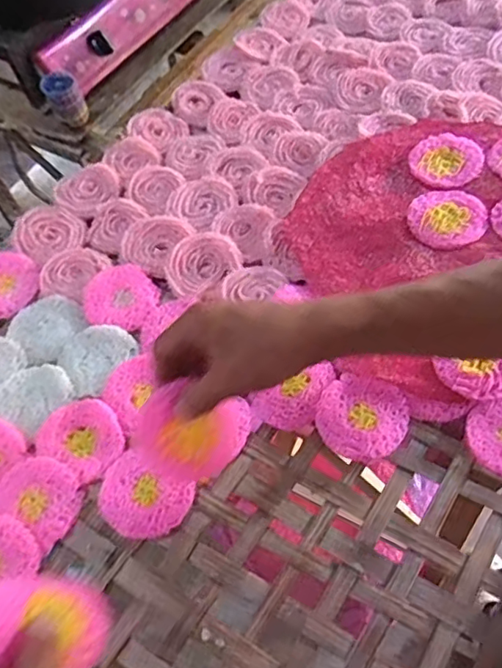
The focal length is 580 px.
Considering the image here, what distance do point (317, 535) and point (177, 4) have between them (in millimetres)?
1214

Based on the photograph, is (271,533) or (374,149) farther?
(374,149)

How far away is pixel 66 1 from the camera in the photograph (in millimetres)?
1108

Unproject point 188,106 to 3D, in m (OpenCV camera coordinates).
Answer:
(-0.071, -0.284, 0.760)

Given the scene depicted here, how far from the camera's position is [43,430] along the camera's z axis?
53.5 centimetres

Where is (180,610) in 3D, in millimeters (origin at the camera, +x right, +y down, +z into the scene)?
(-51, 214, 442)

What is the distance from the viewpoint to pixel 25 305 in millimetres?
627

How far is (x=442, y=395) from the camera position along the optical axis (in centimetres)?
47.9

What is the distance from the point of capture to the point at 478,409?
46.5cm

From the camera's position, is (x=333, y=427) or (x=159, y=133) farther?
(x=159, y=133)

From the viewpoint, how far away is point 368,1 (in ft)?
2.692

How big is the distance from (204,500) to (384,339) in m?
0.215

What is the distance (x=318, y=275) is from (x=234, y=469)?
0.208 meters

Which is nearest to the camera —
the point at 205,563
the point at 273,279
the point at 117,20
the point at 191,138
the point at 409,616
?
the point at 409,616

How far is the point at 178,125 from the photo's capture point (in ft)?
2.451

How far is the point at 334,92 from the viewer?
28.69 inches

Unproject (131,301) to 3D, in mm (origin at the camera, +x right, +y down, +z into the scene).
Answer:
(-113, -30, 600)

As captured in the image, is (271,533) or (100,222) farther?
(100,222)

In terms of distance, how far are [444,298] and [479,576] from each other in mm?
216

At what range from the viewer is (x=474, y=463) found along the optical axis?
451 millimetres

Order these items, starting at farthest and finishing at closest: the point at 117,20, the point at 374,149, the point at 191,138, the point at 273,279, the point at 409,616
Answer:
the point at 117,20, the point at 191,138, the point at 374,149, the point at 273,279, the point at 409,616

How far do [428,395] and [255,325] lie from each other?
19.0cm

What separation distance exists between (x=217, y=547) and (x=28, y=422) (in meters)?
0.208
